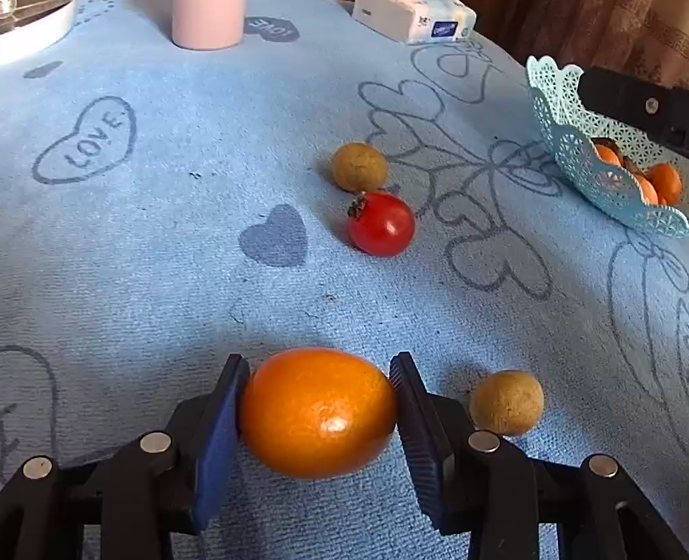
<question>Work out how far the surface at (186, 276) is from the camera's viewpoint. Report lengths in cm.</question>
<answer>15.3 cm</answer>
<question>The surface at (395, 512) vs the surface at (53, 111), which is nearer the lens?</question>
<answer>the surface at (395, 512)</answer>
<question>Tell me the distance from the viewpoint to the surface at (558, 213). Report lengths in cm.</question>
<answer>24.5 cm</answer>
